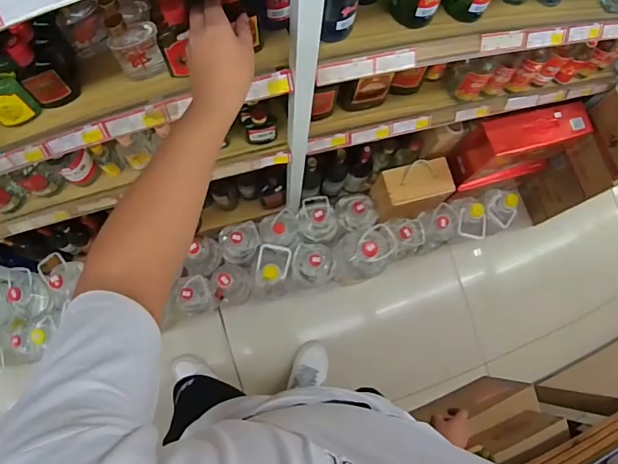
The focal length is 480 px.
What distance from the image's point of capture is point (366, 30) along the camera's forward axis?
662 millimetres

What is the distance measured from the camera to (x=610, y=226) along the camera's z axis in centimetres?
174.7

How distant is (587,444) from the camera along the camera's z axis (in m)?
0.810

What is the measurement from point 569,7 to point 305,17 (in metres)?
0.564

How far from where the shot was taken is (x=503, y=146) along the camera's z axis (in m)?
1.094

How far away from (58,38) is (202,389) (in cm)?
72.5

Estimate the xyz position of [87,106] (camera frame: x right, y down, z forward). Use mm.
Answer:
(-317, -178, 612)

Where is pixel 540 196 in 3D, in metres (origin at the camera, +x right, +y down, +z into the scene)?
(0.823, -0.114, 1.541)

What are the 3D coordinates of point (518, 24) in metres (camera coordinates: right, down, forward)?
(0.360, -0.344, 0.693)

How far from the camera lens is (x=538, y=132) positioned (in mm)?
1116

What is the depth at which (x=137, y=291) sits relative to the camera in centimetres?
40.2

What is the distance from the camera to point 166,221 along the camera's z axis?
429 millimetres

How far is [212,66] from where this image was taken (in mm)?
472

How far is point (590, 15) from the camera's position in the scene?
718mm
